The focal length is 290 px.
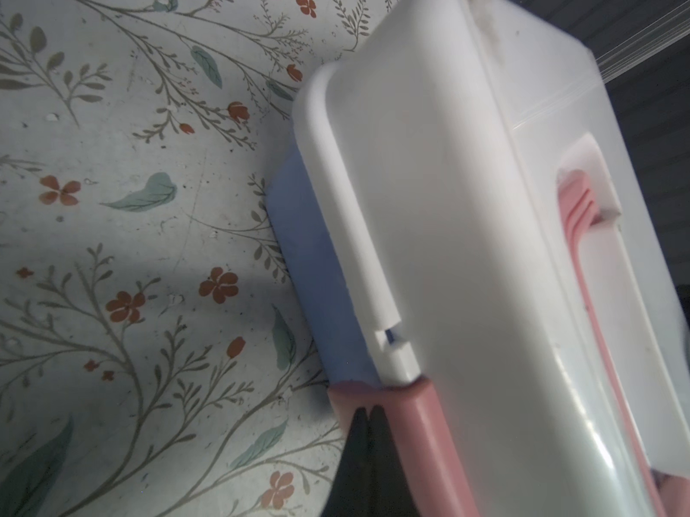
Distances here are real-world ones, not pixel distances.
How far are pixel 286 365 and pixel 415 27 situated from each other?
0.474 feet

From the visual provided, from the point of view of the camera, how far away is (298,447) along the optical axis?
15.0cm

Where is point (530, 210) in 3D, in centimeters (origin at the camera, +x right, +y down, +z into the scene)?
(4.4, -1.1, 6.6)

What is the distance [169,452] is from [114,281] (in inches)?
2.74

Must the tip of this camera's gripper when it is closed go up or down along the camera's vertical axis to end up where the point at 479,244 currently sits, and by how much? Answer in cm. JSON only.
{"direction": "up", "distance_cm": 5.4}

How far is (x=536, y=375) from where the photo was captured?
0.216 feet

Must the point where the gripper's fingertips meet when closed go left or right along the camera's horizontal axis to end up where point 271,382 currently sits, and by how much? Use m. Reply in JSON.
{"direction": "left", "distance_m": 0.043}

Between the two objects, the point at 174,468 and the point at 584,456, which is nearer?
the point at 584,456

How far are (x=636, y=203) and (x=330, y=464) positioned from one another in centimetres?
19.1

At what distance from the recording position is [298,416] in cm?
15.3

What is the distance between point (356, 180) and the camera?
0.309 feet

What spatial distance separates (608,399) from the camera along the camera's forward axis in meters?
0.07

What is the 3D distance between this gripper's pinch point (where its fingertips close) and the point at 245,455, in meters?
0.08

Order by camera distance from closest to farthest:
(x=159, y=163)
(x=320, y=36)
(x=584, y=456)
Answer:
(x=584, y=456) < (x=159, y=163) < (x=320, y=36)

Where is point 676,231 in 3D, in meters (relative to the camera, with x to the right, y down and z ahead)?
(0.603, -0.047, 0.479)

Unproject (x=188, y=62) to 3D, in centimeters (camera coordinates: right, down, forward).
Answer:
(-8.3, -9.8, 16.3)

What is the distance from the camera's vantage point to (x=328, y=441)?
0.520 ft

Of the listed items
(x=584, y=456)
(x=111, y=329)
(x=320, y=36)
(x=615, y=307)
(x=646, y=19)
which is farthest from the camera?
(x=646, y=19)

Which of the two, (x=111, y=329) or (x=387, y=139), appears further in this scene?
(x=111, y=329)

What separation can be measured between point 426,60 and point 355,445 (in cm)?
9.3

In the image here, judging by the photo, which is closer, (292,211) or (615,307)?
(615,307)

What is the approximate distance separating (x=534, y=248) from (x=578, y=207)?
47 mm

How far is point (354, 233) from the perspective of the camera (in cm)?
9.6

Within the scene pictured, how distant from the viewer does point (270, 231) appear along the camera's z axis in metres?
0.17

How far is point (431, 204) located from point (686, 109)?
0.76 m

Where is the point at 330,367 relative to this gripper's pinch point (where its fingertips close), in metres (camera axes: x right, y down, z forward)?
(-0.014, 0.003, 0.060)

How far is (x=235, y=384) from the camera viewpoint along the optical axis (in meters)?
0.14
